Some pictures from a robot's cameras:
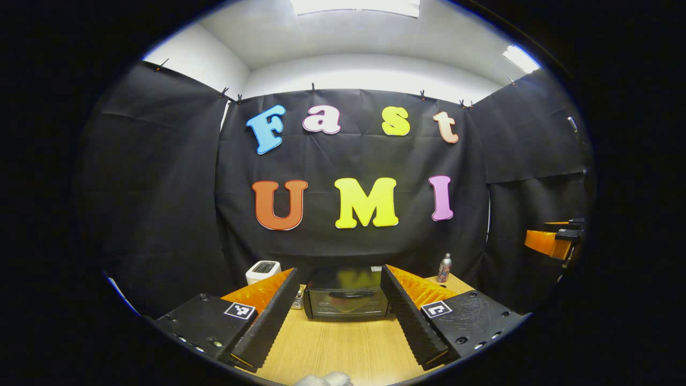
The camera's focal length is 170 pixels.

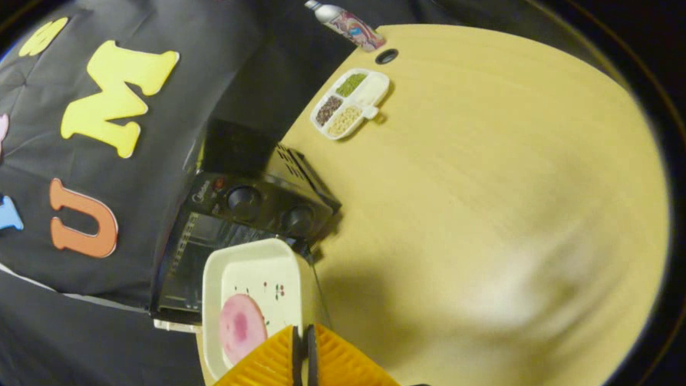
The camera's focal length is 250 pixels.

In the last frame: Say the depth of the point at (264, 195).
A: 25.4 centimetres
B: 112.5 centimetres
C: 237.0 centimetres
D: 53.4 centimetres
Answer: A
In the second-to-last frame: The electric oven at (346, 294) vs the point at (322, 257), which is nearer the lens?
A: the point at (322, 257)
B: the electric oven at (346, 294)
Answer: B
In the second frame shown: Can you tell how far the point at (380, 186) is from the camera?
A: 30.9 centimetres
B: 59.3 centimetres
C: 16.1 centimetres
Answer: A
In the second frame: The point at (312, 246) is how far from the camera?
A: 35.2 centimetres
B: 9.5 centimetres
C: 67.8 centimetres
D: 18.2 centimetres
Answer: A
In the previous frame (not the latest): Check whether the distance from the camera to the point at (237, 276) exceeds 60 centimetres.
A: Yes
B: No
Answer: A
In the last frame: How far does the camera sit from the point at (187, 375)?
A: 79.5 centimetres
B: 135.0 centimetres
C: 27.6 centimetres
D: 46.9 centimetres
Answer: D
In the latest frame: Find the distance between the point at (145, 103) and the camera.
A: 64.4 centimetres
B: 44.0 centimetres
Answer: B
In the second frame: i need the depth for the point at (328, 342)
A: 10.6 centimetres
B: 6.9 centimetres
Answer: A
